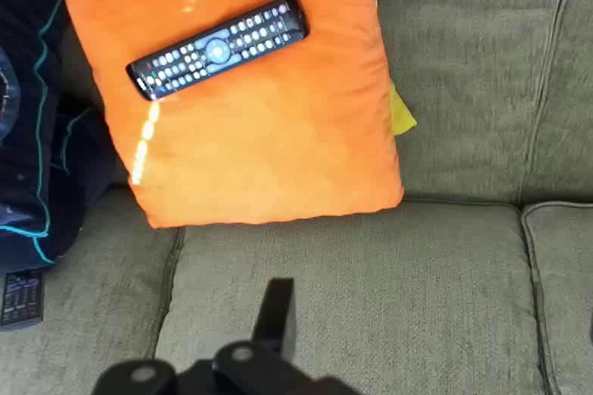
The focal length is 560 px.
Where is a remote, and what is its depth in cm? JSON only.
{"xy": [269, 26], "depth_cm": 61.1}
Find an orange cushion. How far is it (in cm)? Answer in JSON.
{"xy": [260, 148], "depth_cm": 69.6}
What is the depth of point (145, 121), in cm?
69.0
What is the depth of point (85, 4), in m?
0.660
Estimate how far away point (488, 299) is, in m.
0.823
